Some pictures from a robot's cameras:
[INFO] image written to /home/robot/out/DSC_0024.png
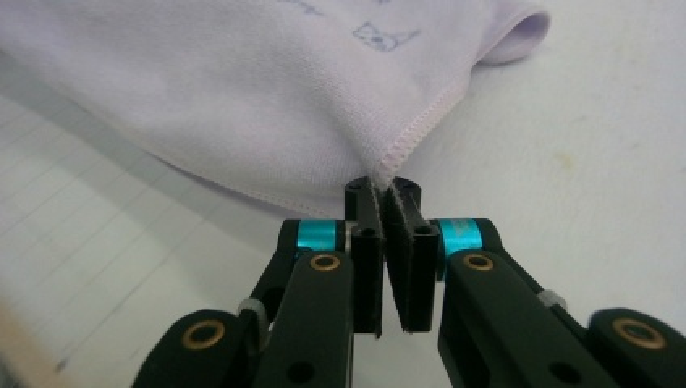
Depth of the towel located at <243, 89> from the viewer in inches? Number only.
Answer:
5.8
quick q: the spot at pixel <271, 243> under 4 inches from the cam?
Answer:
No
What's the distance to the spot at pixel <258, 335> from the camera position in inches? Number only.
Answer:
2.4
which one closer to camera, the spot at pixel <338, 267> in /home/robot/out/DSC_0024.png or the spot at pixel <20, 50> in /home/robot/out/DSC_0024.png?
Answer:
spot at pixel <338, 267> in /home/robot/out/DSC_0024.png
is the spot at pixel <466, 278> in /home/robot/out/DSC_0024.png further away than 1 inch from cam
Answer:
Yes
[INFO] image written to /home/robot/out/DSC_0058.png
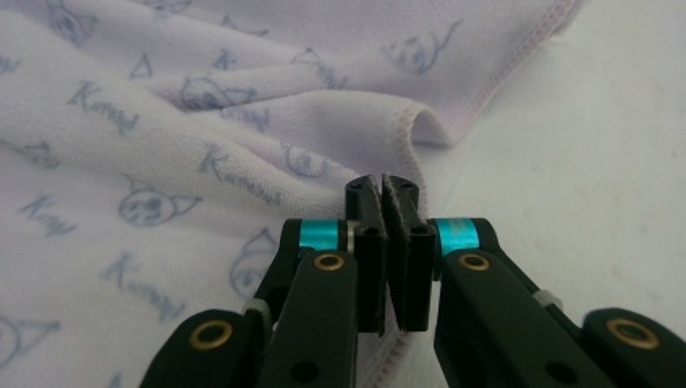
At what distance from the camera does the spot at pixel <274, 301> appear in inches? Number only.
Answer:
2.8
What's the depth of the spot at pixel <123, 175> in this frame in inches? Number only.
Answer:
4.8
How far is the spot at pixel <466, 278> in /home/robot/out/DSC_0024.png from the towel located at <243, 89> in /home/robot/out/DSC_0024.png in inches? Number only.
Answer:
4.7
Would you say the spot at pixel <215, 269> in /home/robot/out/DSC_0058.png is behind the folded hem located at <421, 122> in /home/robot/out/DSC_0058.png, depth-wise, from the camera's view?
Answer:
No
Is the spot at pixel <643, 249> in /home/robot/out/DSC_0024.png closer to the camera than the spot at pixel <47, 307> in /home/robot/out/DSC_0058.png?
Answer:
No
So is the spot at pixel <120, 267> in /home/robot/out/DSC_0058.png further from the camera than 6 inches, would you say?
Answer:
No
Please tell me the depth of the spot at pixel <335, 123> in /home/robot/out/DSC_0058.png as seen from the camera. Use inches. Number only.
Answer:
4.8
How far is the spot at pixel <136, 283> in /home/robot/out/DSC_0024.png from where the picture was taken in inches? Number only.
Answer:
5.7
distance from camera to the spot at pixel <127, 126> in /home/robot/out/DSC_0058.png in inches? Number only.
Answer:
5.0
